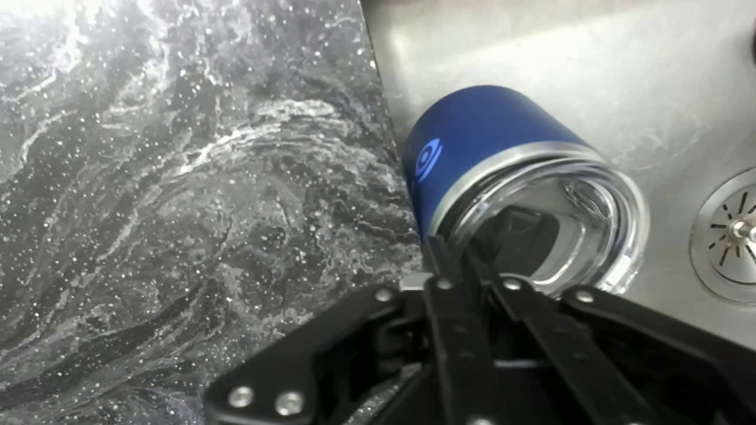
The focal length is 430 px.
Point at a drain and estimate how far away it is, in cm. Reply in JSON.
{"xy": [723, 238], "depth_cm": 33.8}
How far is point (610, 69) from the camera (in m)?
0.310
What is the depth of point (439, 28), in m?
0.307
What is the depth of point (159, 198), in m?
0.200
